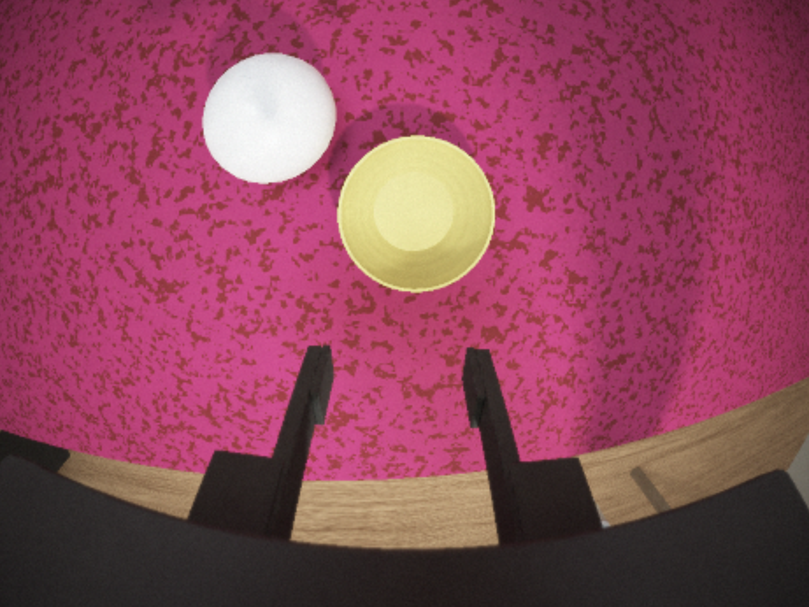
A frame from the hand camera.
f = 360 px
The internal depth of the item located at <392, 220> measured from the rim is 2.0 cm.
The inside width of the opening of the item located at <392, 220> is 8.4 cm.
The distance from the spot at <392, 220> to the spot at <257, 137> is 9.8 cm.
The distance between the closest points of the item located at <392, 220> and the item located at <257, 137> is 1.8 cm.
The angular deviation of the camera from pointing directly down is 21°.
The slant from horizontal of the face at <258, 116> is 11°.
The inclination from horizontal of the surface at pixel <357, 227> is 47°.
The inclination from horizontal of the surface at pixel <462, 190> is 44°.
